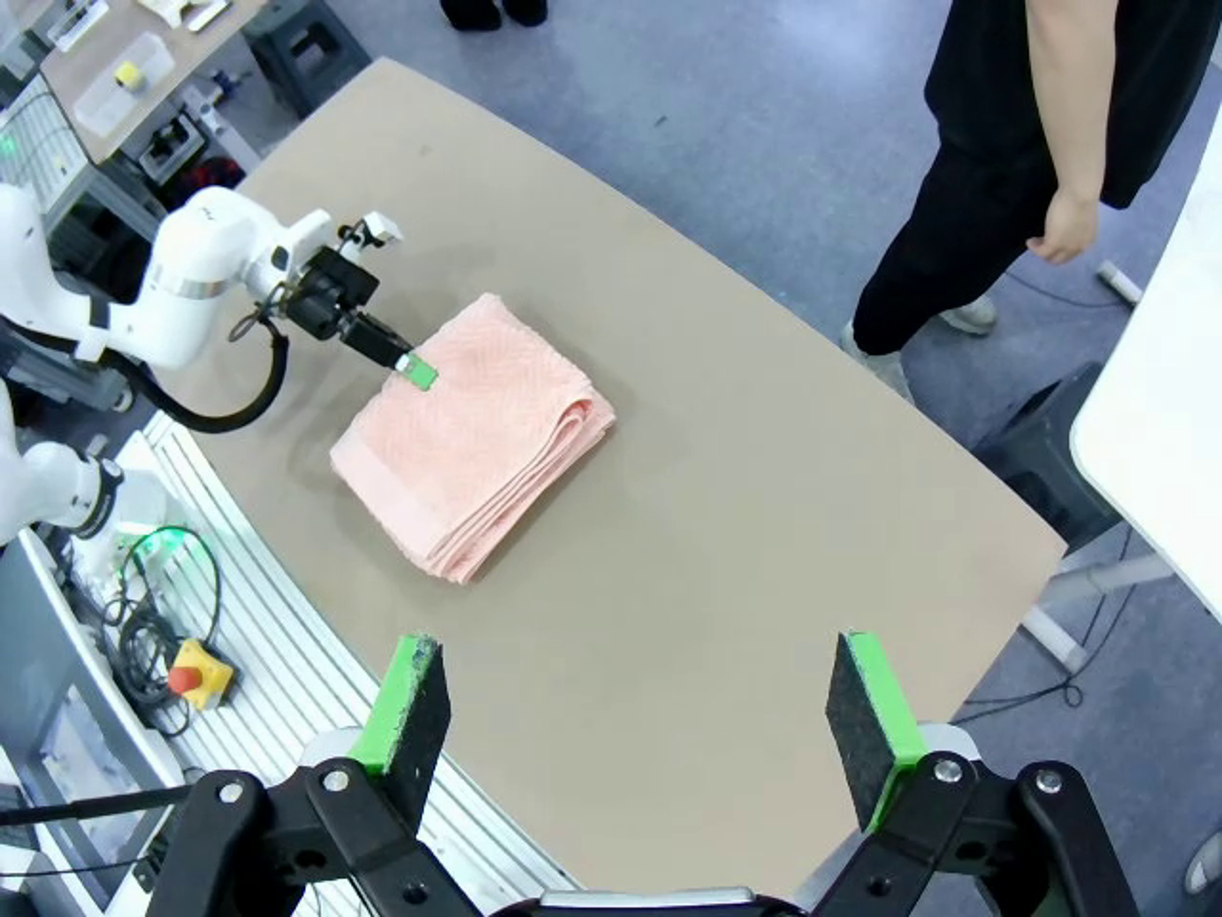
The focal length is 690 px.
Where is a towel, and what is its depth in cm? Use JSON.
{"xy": [480, 457], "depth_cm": 67.9}
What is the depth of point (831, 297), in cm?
169.5
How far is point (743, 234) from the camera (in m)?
1.774
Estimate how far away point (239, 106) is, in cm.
220.5
